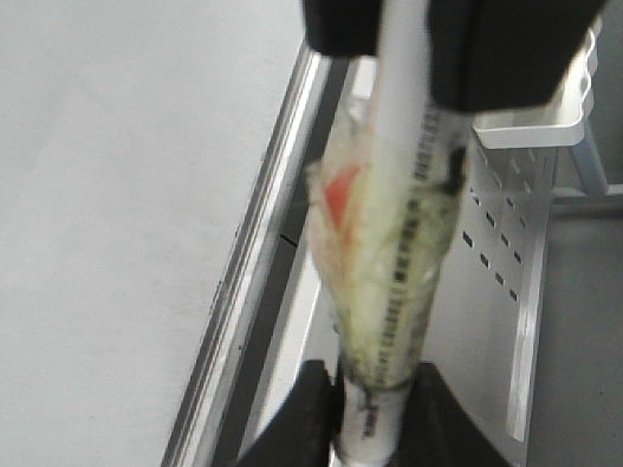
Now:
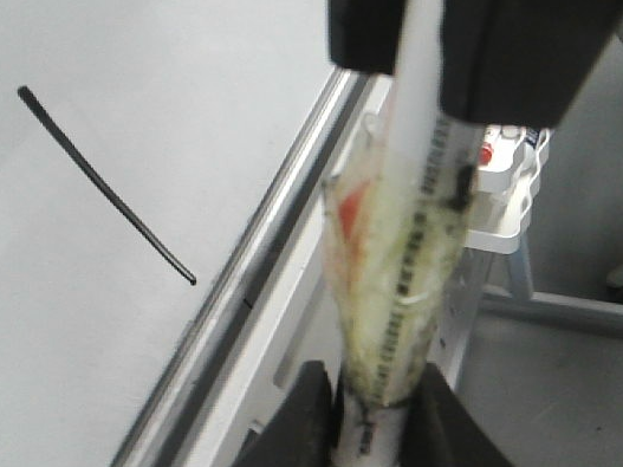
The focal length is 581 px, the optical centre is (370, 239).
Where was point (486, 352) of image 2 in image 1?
[567, 259]
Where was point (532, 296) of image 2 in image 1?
[607, 190]
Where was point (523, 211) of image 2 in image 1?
[582, 93]
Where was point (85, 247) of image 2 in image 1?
[67, 219]
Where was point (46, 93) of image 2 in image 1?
out of view
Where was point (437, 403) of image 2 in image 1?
on the gripper
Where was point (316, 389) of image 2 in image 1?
on the gripper
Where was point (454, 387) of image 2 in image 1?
[538, 300]
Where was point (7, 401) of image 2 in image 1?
[18, 408]
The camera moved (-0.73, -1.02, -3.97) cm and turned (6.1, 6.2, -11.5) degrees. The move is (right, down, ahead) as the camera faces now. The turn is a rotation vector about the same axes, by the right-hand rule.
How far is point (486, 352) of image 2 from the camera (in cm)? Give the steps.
Match in image 1: (567, 259)
Lens distortion: small
With the camera's turn undone = (567, 259) rotated by (-6.1, -6.2, 11.5) degrees = (488, 352)
Parallax in x = 488 - 486 = 2 px, too small to triangulate
Estimated depth ≈ 110.9 cm
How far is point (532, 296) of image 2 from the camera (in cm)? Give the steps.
Match in image 1: (607, 190)
Lens distortion: small
With the camera's turn undone = (607, 190) rotated by (-6.1, -6.2, 11.5) degrees = (536, 293)
Parallax in x = 536 - 532 = 4 px, too small to triangulate
Estimated depth ≈ 105.4 cm
